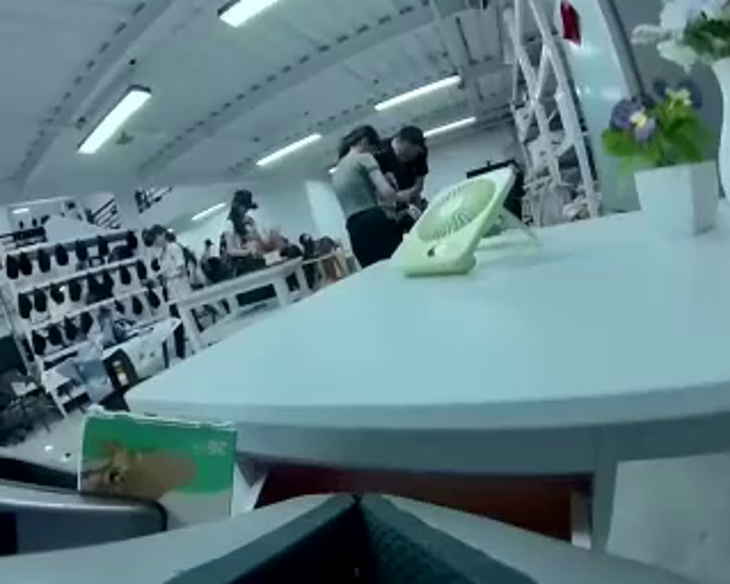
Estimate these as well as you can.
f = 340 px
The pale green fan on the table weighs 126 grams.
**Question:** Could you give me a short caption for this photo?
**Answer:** A small green fan and potted flowers sit on a white table in a busy workshop-like hall.

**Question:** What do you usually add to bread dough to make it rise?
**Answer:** Yeast

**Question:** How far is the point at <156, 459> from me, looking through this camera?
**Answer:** ~0.129 m

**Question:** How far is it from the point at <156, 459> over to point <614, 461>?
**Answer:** ~0.240 m

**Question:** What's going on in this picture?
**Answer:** A pale green fan stands on a white table beside flowers in white pots, while several people stand around in the background of a large room with long ceiling lights.

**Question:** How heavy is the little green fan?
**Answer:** 126 grams

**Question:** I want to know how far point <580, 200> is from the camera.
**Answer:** ~1.644 m

